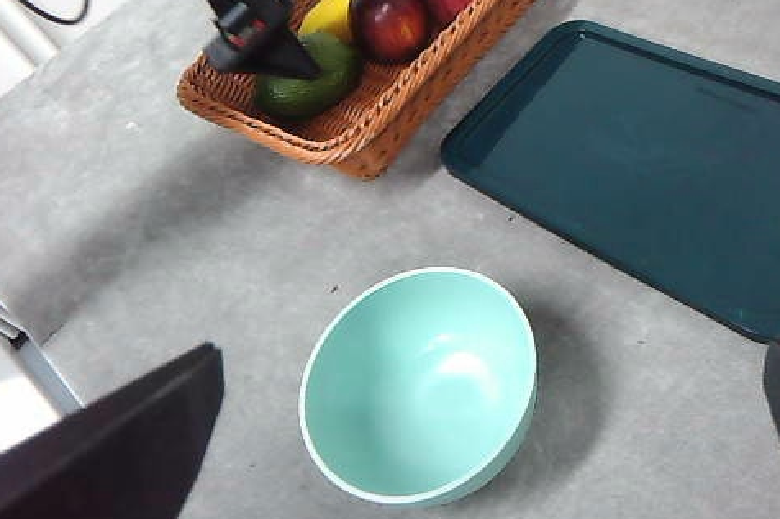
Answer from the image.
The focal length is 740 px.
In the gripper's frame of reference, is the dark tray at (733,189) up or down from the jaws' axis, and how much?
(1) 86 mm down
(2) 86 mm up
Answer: 1
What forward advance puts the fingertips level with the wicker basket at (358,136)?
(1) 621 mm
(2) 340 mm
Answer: 2
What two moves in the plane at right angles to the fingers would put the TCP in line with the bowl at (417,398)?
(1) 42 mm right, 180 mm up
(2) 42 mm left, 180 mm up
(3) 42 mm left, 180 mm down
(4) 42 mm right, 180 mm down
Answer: 3
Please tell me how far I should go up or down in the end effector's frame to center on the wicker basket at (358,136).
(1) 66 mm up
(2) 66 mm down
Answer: 2
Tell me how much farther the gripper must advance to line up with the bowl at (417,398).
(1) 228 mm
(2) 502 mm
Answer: 1
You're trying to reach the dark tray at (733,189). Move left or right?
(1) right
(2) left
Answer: 1
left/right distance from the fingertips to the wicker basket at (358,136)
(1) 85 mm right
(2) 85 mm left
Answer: 2
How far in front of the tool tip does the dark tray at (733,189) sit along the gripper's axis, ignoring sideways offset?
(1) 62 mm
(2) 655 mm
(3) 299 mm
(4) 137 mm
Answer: 3
